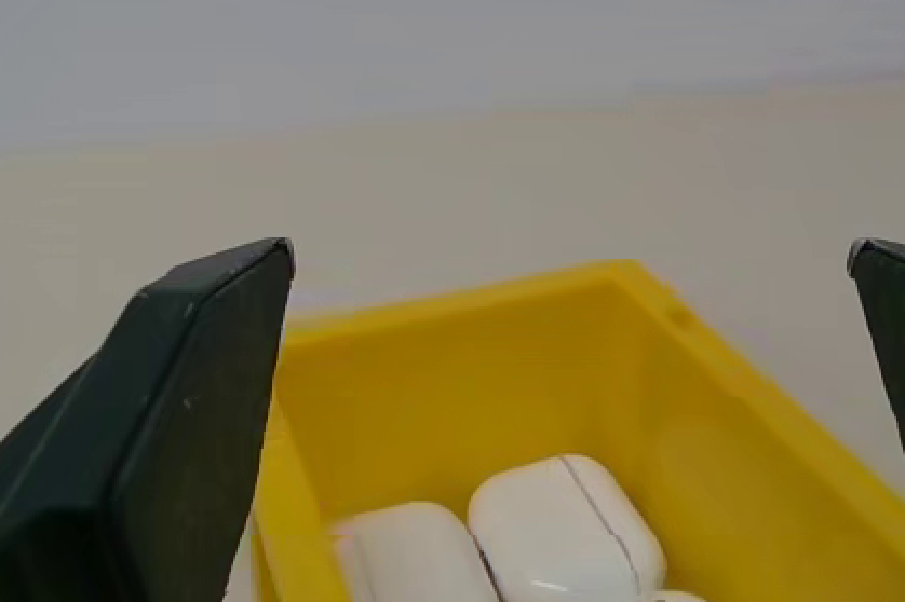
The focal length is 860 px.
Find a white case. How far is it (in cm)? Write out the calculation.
Location: (571, 549)
Endpoints: (490, 572), (631, 507)
Span in the image = sqrt((631 - 490)^2 + (572 - 507)^2) = 155 px
True span: about 4.2 cm
Distance from the camera = focal length * true span / span in the image = 860 * 4.2 / 155 = 23.3 cm
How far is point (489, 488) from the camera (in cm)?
24.2
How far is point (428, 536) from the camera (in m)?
0.231
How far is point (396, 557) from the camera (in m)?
0.223
